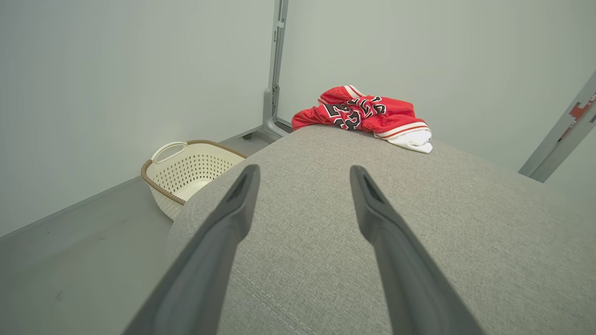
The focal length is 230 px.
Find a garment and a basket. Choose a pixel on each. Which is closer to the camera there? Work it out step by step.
Garment: at (363, 113), depth ≈ 46.0 cm
Basket: at (190, 170), depth ≈ 73.7 cm
Comparison: 46.0 < 73.7
Closer: garment
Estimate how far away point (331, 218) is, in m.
0.271
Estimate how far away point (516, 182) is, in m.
0.387
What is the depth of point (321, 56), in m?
0.893
